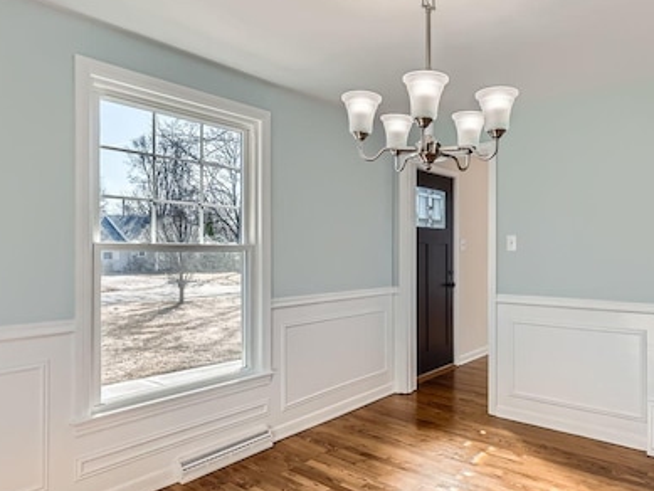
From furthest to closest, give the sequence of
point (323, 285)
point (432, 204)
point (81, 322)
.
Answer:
point (432, 204) → point (323, 285) → point (81, 322)

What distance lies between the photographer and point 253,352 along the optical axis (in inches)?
131

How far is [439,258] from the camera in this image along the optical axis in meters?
5.21

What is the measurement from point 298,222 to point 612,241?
86.4 inches

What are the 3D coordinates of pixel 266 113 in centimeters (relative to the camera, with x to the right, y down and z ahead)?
(-38, -86, 337)

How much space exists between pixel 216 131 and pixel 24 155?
3.54 feet

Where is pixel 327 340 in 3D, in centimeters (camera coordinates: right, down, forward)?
(1, 74, 379)

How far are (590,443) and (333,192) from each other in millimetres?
2577

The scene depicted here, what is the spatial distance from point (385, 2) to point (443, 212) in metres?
3.22

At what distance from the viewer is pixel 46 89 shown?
2.48 meters

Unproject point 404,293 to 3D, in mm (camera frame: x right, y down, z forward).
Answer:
(711, 439, 4378)

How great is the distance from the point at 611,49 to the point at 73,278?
3.06 metres

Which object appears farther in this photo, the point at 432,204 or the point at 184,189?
the point at 432,204

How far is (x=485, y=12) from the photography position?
2.33 meters

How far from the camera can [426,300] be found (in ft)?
16.4

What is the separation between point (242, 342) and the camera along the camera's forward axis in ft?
10.9

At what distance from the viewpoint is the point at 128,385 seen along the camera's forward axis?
9.11ft

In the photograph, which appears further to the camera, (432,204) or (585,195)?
(432,204)

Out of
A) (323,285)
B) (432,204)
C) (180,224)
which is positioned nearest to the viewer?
(180,224)

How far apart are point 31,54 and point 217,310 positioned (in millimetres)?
1590

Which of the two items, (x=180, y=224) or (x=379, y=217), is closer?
(x=180, y=224)

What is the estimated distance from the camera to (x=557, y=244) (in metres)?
3.48

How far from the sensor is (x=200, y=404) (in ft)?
9.81
